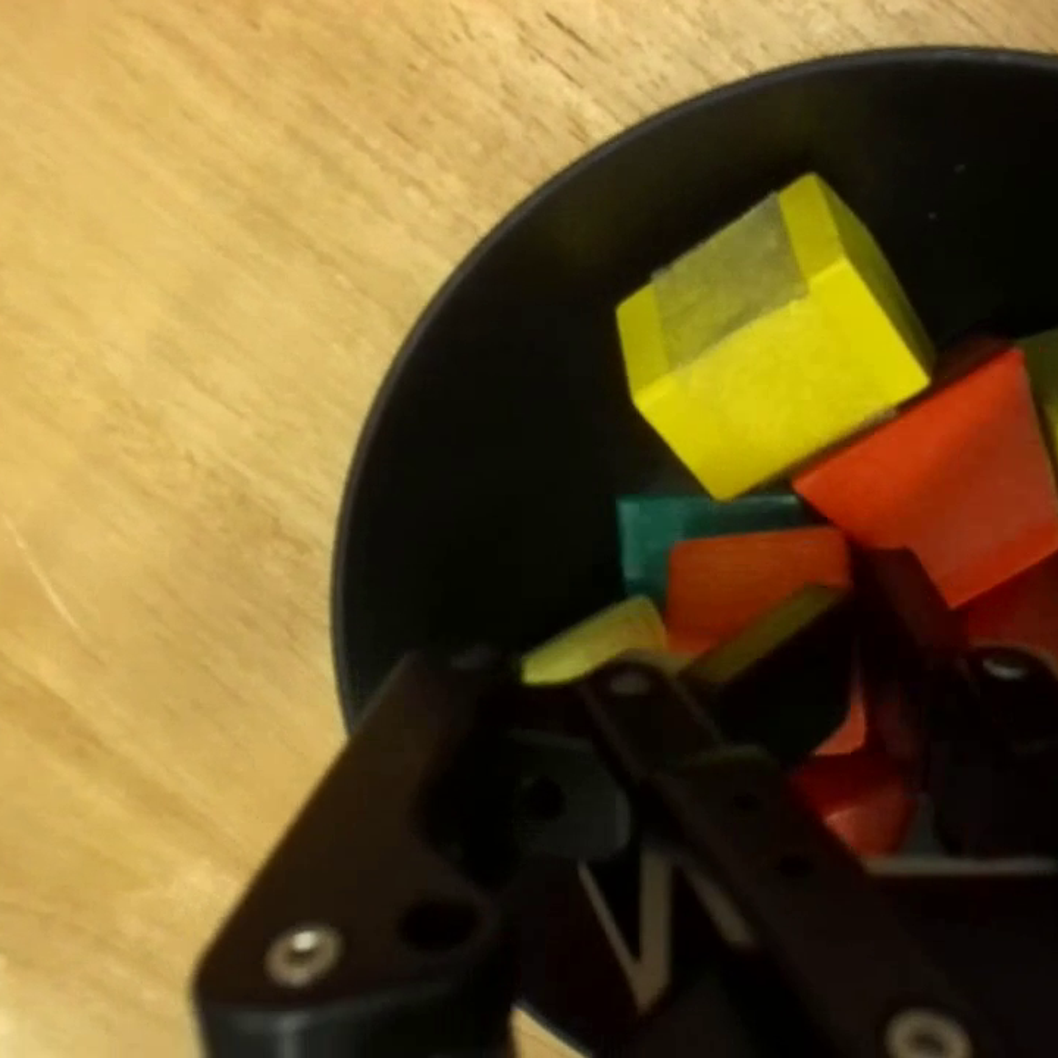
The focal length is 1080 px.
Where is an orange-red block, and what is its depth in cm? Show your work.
Pixel: (933, 487)
Edges: (902, 413), (1025, 569)
Apparent size = √((1025 − 902)² + (569 − 413)²) = 199 px
Real size ≈ 3.3 cm
Distance from the camera = focal length × real size / apparent size = 1080 × 3.3 / 199 = 17.9 cm
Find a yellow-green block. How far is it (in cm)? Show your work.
Pixel: (776, 347)
Edges: (705, 242), (829, 443)
Apparent size = √((829 − 705)² + (443 − 242)²) = 236 px
Real size ≈ 3.8 cm
Distance from the camera = focal length × real size / apparent size = 1080 × 3.8 / 236 = 17.4 cm
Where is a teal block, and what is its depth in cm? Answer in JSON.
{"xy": [659, 519], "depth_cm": 18.9}
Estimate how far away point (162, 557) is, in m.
0.24
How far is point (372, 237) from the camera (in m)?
0.22
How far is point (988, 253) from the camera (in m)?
0.18
